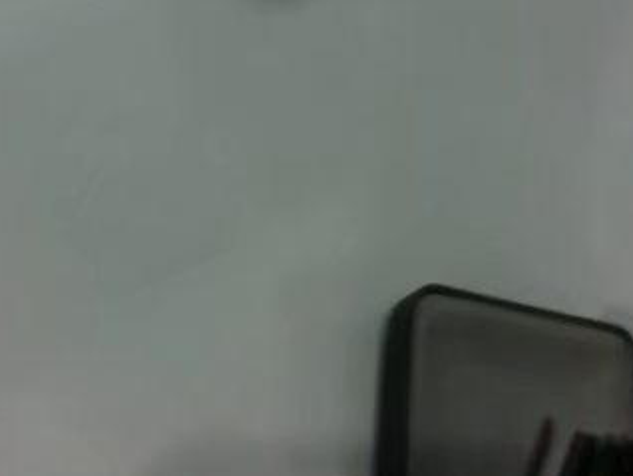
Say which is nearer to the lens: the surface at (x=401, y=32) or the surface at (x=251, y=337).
surface at (x=251, y=337)

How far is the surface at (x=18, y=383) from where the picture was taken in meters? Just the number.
0.269

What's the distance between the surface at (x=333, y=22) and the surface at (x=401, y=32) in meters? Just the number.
0.022

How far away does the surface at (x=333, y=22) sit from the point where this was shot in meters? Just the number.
0.334

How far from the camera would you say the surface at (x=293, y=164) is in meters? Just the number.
0.316

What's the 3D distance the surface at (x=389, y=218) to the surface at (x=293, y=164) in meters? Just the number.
0.030

